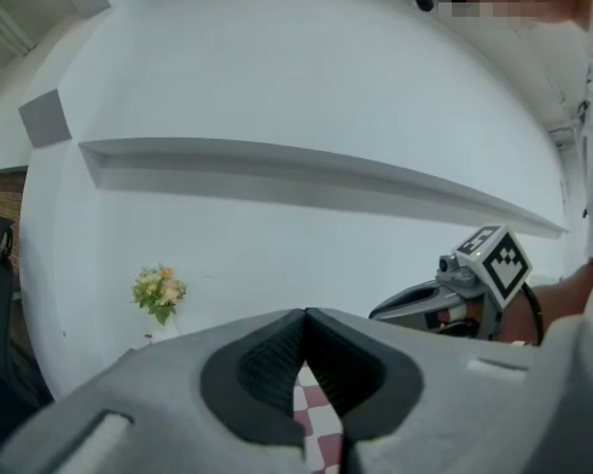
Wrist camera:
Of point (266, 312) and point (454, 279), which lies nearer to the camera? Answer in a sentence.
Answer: Pretty sure it's point (454, 279).
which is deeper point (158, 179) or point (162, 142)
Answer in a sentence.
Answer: The more distant is point (158, 179).
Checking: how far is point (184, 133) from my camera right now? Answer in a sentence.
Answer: The camera is 0.458 m from point (184, 133).
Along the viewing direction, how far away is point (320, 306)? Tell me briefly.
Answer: Close to 0.688 m.
